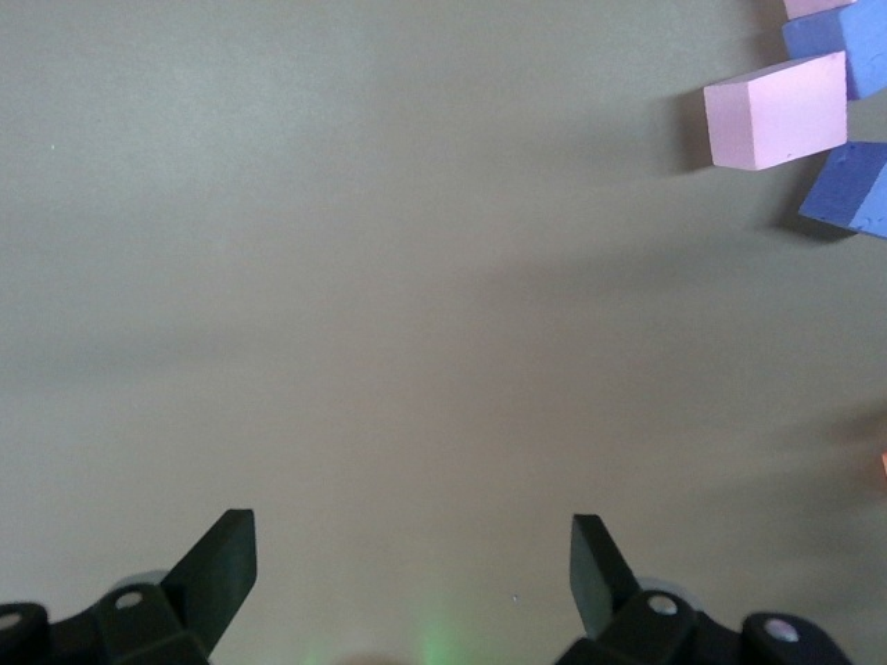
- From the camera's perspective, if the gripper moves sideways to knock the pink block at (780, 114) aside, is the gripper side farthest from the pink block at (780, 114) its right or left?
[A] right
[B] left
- [B]
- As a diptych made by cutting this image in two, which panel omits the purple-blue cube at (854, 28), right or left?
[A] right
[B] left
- [B]
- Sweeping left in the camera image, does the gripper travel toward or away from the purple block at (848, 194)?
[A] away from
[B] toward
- [A]
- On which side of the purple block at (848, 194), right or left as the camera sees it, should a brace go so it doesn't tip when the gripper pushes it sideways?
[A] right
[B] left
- [A]
